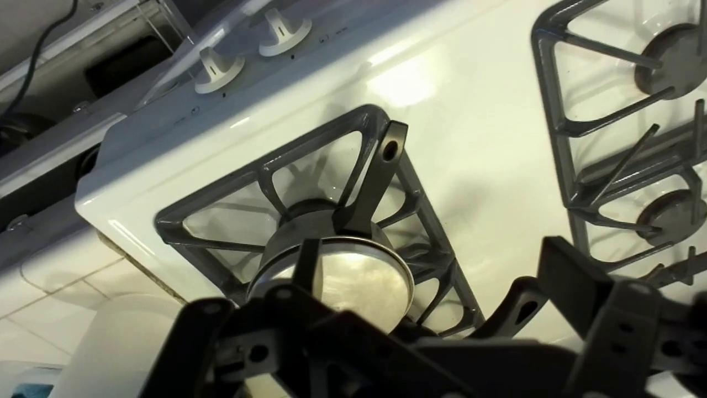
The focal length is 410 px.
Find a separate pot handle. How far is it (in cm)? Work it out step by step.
Location: (508, 315)
Edge pixels: (499, 305), (523, 325)
Size in pixels = √((523 - 499)² + (325 - 305)²) = 31 px
Actual size ≈ 2.8 cm
Distance = focal length · actual size / size in pixels = 410 · 2.8 / 31 = 37.0 cm
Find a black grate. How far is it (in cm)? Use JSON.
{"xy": [265, 166], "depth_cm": 38.4}
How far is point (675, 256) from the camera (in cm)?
56.0
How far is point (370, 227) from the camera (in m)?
0.358
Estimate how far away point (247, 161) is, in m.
0.385
